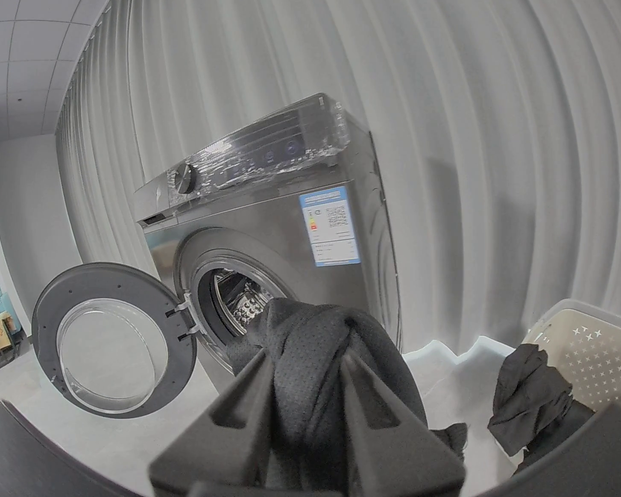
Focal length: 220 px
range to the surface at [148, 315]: 18.6 inches
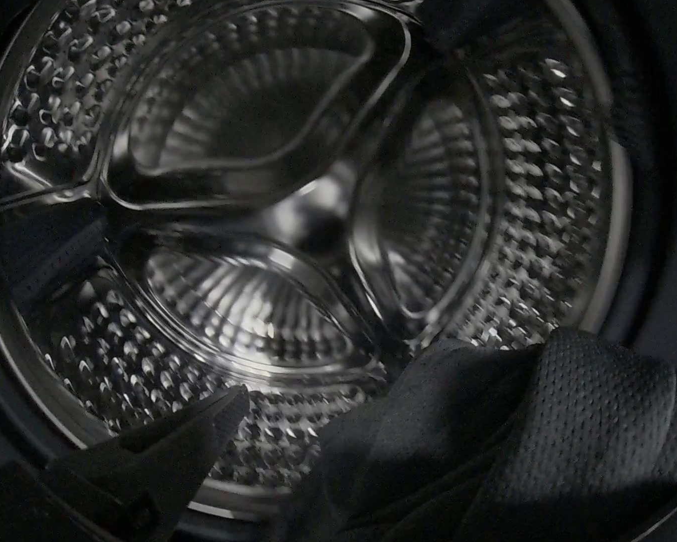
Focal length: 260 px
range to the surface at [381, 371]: 14.4 inches
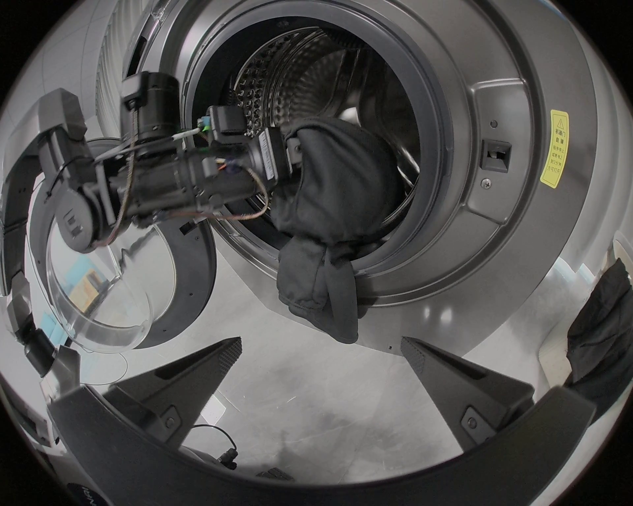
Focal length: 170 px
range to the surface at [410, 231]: 5.7 inches
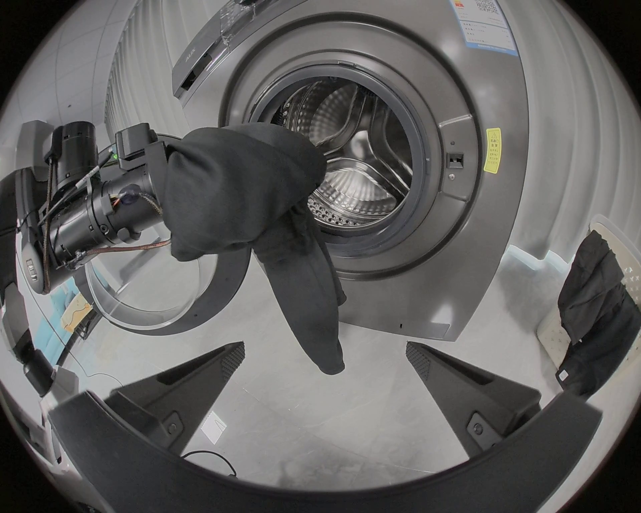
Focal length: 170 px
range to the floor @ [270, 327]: 24.1 inches
